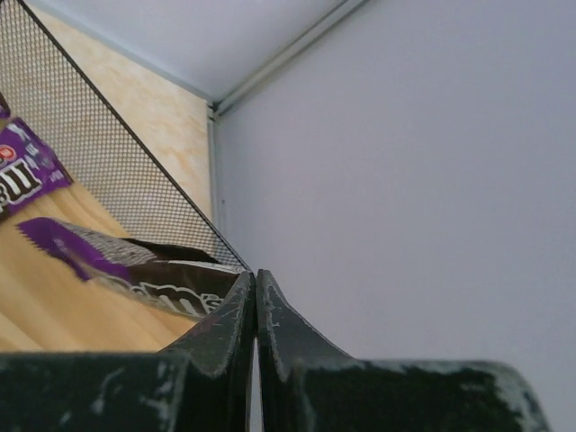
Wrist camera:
1. How far is the surface at column 263, row 128 from the surface at column 73, row 220 in metres?
0.48 m
2. Find how much deeper the surface at column 168, row 38 is than the surface at column 387, row 121 in this image. In metres, please.
0.12 m
3. Is distance camera to the surface at column 103, row 220 smaller than 0.2 m? True or false?
False
4. Work out how far the surface at column 152, row 332 is from the surface at column 424, row 196. In metres, please.
0.35 m
5. How do the surface at column 424, row 196 and the surface at column 152, row 332 compare, which is closer to the camera?
The surface at column 152, row 332
6. How much distance lies between the surface at column 103, row 220 and the surface at column 387, row 121, point to point in metres?
0.40 m
